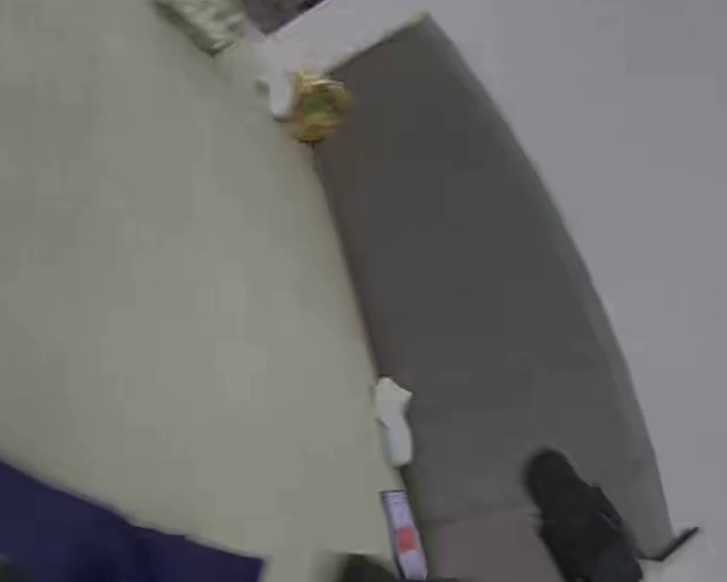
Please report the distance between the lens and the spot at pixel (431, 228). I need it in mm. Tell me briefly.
924 millimeters from the camera.

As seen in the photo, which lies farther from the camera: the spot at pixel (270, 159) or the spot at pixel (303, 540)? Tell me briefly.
That would be the spot at pixel (270, 159).

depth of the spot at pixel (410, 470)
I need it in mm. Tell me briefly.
I'd say 783 millimeters.

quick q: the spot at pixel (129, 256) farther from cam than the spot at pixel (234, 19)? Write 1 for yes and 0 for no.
0

